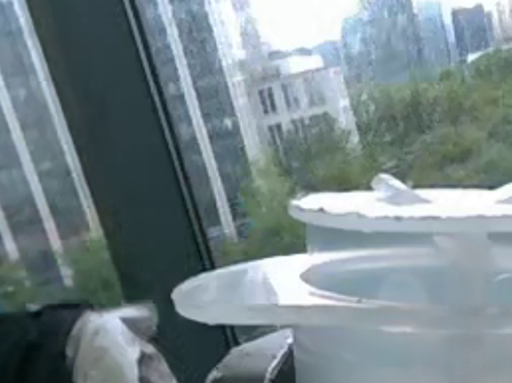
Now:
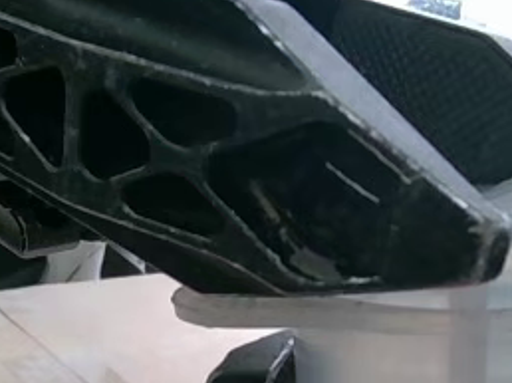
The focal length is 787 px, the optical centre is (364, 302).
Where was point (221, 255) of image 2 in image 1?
moved
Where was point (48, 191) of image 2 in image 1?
moved
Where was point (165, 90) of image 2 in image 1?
moved
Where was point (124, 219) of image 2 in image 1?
moved
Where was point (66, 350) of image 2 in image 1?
out of view
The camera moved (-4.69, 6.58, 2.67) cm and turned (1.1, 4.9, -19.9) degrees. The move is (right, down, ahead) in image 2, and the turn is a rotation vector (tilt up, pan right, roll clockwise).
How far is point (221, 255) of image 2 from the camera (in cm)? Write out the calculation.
In image 1: it moved, so can't triangulate
Estimated depth ≈ 7.0 cm
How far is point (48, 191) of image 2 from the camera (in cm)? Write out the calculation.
In image 1: it moved, so can't triangulate
Estimated depth ≈ 7.9 cm
